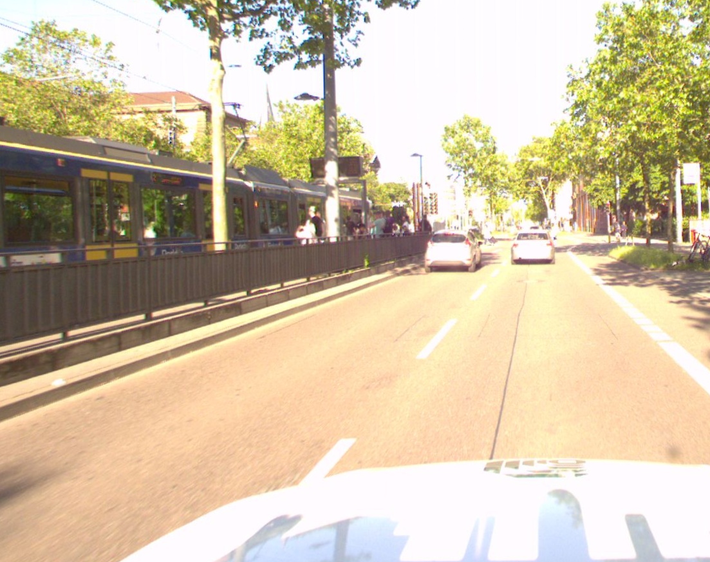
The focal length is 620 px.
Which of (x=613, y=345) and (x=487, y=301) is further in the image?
(x=487, y=301)

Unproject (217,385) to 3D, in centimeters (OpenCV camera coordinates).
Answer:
(-124, 100, 700)

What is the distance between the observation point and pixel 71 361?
7658mm

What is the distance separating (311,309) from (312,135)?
41861 millimetres

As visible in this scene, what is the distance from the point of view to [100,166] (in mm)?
14351

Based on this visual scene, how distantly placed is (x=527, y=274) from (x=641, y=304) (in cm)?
808

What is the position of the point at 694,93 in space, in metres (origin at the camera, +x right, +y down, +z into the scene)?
(12.45, -6.78, 20.30)

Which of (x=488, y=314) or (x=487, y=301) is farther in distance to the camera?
(x=487, y=301)

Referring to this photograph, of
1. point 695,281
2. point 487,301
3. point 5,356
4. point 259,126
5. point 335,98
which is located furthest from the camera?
point 259,126

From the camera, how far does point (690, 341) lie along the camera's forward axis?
7316 mm

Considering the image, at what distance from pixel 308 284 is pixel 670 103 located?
14229 mm

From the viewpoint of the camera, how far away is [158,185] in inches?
638

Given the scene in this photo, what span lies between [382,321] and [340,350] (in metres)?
2.54

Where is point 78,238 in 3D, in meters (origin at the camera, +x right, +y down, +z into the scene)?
(-4.94, -0.88, 13.73)

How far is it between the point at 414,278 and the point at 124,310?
39.7 feet

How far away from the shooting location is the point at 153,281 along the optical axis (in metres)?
9.20

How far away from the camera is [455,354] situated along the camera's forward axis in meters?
7.69

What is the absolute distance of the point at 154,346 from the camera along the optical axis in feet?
28.9

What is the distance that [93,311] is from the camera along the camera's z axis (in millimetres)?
8198

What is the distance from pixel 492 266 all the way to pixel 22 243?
1599 centimetres

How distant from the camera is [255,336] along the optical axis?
9.99m

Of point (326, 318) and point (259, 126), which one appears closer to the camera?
point (326, 318)

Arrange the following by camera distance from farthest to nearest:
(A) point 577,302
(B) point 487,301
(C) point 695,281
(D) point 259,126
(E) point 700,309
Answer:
1. (D) point 259,126
2. (C) point 695,281
3. (B) point 487,301
4. (A) point 577,302
5. (E) point 700,309
